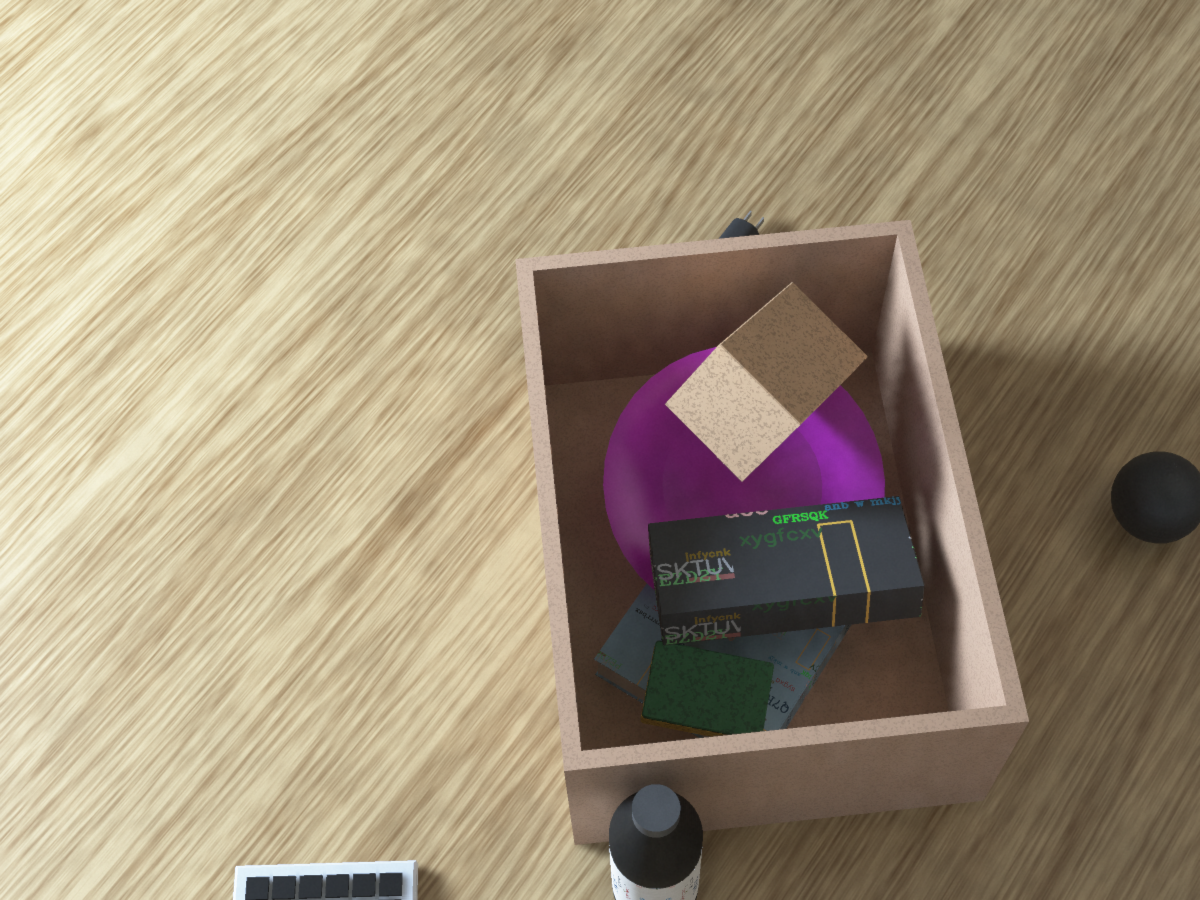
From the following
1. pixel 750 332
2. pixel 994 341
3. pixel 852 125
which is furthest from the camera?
pixel 852 125

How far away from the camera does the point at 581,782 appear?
1099mm

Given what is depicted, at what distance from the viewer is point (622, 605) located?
1.311 metres

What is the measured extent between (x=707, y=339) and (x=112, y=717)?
1.806 ft

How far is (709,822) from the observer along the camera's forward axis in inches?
47.61

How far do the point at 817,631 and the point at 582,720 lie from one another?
188 mm

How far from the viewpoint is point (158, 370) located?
1.430m

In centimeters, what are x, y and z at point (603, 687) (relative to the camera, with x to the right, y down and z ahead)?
(0.3, 18.0, 127.9)

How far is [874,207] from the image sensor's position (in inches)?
58.75

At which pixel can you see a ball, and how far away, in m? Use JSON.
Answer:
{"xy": [1157, 497], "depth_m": 1.274}

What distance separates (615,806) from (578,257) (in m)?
0.405

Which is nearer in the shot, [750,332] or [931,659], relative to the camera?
[750,332]

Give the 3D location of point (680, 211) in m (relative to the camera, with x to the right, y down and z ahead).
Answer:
(0.071, -0.211, 1.496)

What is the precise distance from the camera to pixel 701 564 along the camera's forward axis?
1.208 m

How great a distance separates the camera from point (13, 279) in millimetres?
1479

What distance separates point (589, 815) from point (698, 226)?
0.561 meters

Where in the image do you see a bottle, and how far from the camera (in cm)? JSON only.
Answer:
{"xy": [655, 846], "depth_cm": 105.9}

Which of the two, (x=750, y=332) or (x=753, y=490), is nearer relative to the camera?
(x=750, y=332)

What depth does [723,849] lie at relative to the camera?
4.003ft
